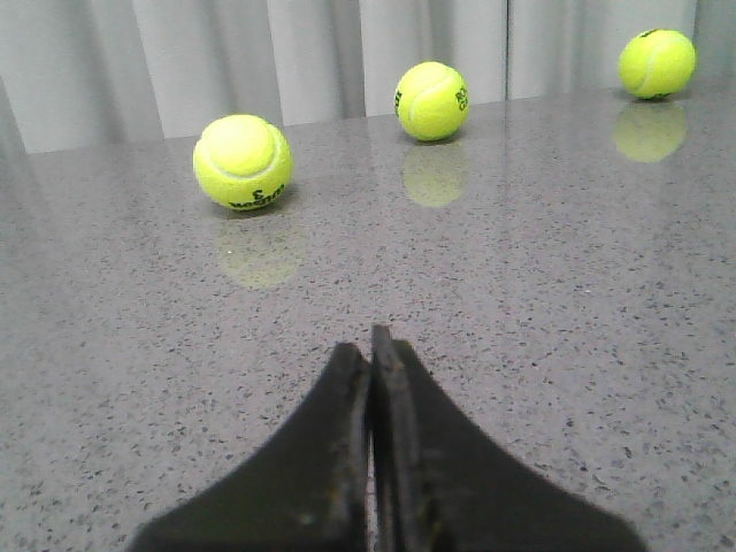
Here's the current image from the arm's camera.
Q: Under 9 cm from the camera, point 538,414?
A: no
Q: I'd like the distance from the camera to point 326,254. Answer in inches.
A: 13 in or so.
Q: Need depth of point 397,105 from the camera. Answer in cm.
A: Depth: 52 cm.
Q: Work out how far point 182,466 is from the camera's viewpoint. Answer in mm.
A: The camera is 201 mm from point 182,466.
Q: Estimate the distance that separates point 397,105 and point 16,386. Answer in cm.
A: Roughly 38 cm in a straight line.
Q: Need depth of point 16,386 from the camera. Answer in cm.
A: Looks like 26 cm.
